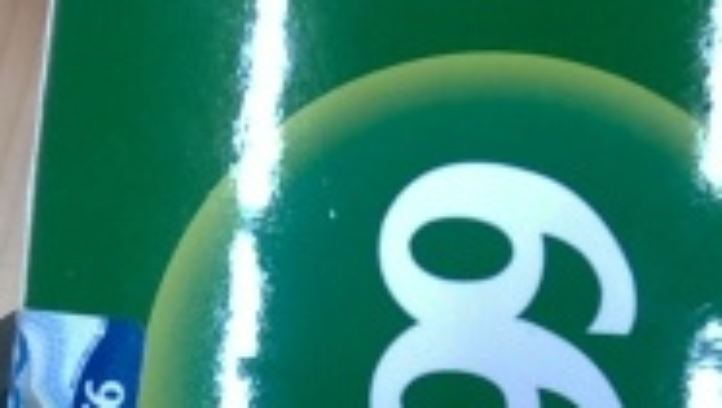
Prompt: Could you estimate how far the surface at <413, 169> is from the camera?
Response: The camera is 2.9 in from the surface at <413, 169>.

Prompt: I'd like to know the distance between the surface at <343, 406> and the surface at <141, 153>.
Response: About 1.1 in apart.

Prompt: Need depth of the surface at <13, 207> from the camera.
Response: Estimated at 9.6 in.

Prompt: What's the z-distance of the surface at <141, 153> from the camera?
Response: 2.9 in or so.

Prompt: Estimate how far from the lens the surface at <234, 149> is.
Response: Around 2.9 in.

Prompt: Are the camera and the surface at <700, 33> separated by more than 2 in? Write 1 for yes and 0 for no.
Response: 1

